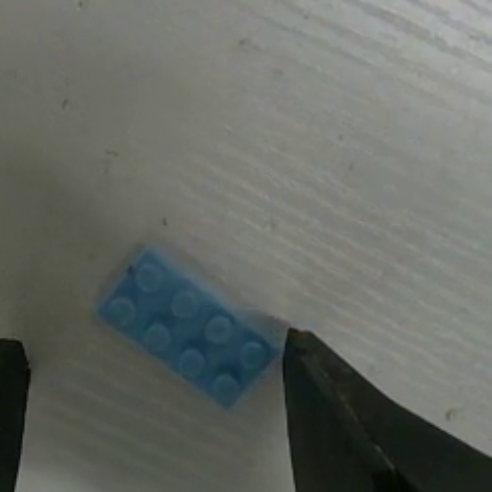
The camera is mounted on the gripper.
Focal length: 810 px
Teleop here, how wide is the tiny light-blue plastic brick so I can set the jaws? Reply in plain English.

My estimate is 1.6 centimetres.

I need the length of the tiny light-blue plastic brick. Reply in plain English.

Around 3.2 centimetres, longest side.

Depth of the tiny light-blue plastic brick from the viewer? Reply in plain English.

14.9 centimetres or so.

